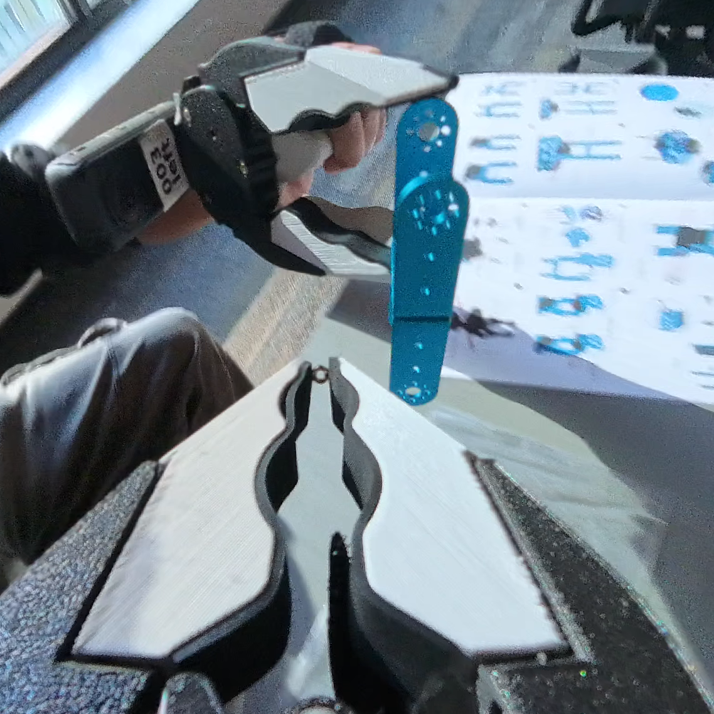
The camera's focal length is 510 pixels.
What's the depth of the spot at [429, 665] in this frame?

2.5 inches

Determine the additional camera distance of the spot at [48, 379] over the spot at [500, 574].

18.2 inches

What's the distance from my viewpoint to the spot at [435, 214]?

7.3 inches

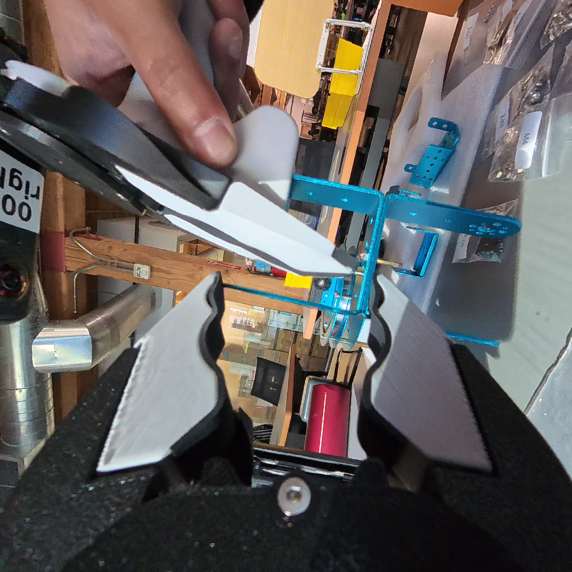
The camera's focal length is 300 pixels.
What's the depth of the spot at [10, 543] in this frame?

1.9 inches

Determine the additional camera distance of the spot at [54, 256] over the spot at [549, 468].

102.3 inches

What's the distance from my viewpoint to the spot at [3, 356]?

94.0 inches

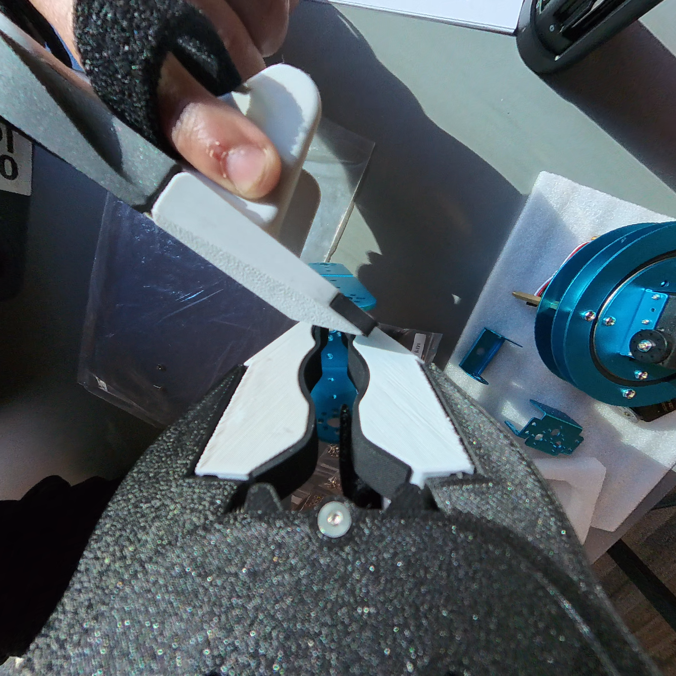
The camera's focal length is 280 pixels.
What's the depth of the spot at [62, 593] in this frame?

9.4 inches

What's the distance from my viewpoint to the spot at [545, 32]?

6.9 inches

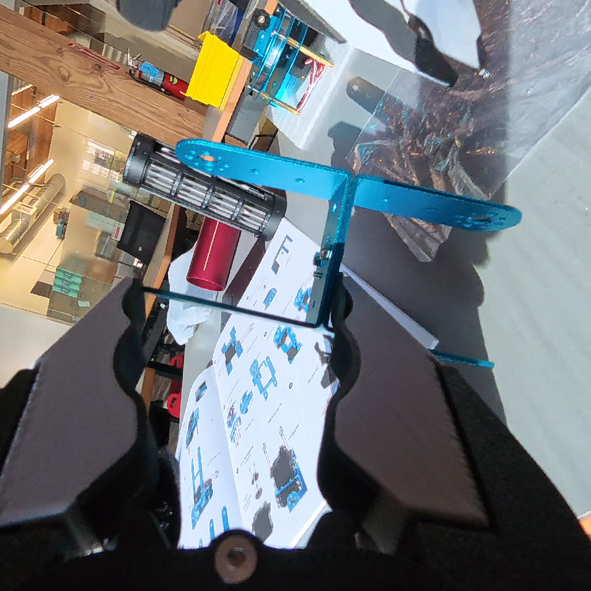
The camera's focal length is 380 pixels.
What's the depth of the spot at [241, 105] in this frame?

51.9 inches

What's the distance from my viewpoint to the spot at [513, 64]?

8.7 inches

